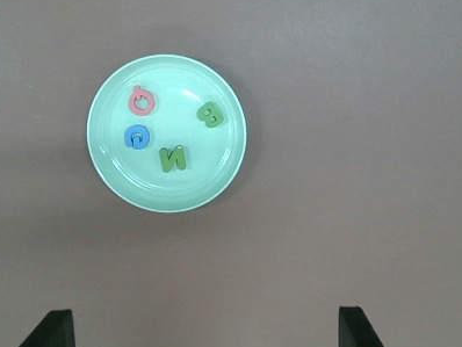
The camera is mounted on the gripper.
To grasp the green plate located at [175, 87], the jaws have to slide left.
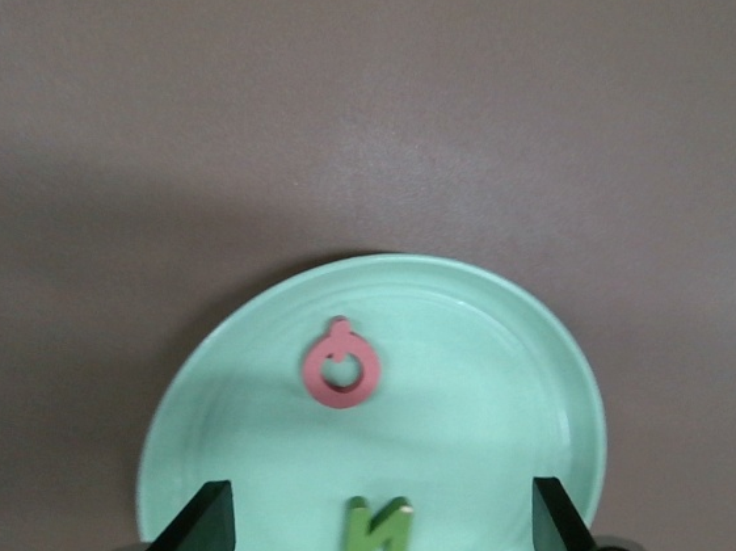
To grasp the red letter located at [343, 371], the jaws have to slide left.
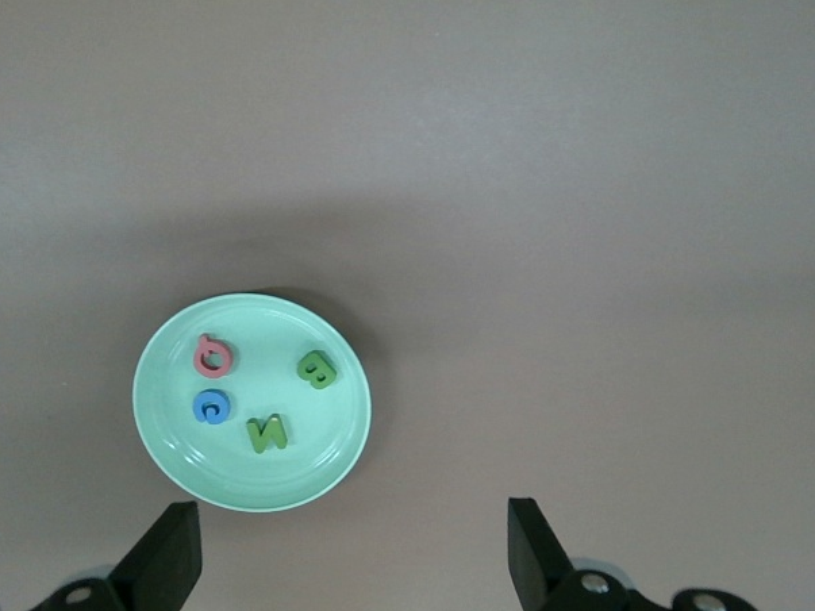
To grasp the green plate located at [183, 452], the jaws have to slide left.
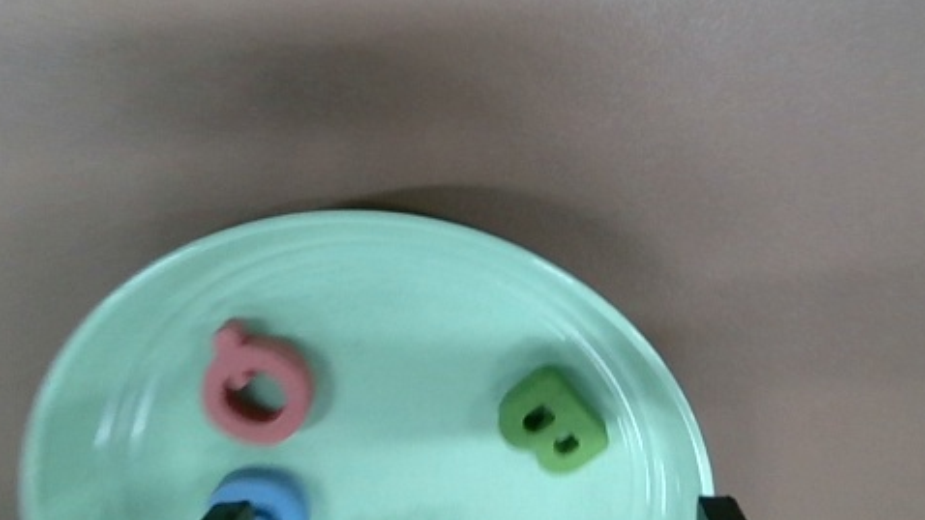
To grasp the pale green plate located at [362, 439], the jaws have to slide left.
